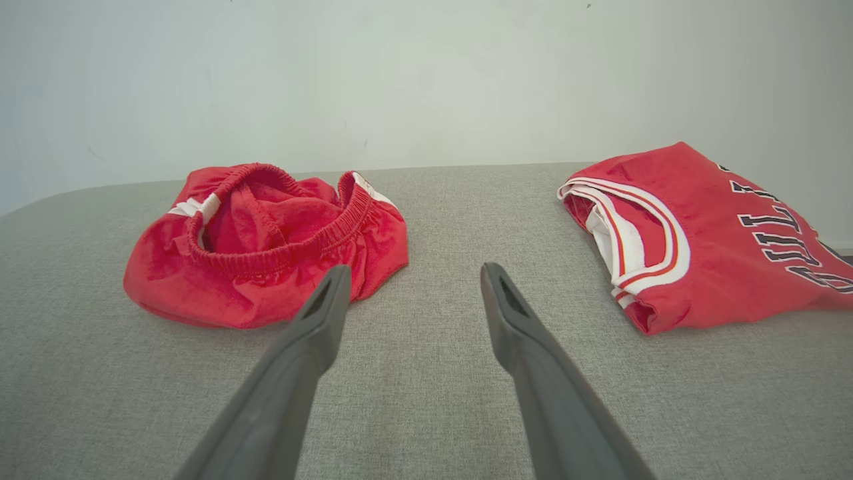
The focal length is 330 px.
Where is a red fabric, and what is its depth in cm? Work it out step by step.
Position in the image: (288, 229)
Edge pixels: (139, 238), (407, 256)
Size in the image = √((407 − 139)² + (256 − 238)²) = 269 px
True size ≈ 18.8 cm
Depth = focal length × true size ÷ size in the image = 330 × 18.8 ÷ 269 = 23.1 cm
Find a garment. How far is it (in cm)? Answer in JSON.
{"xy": [718, 261], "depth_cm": 22.6}
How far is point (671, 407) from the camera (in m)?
0.17
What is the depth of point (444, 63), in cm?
55.0
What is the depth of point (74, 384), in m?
0.20
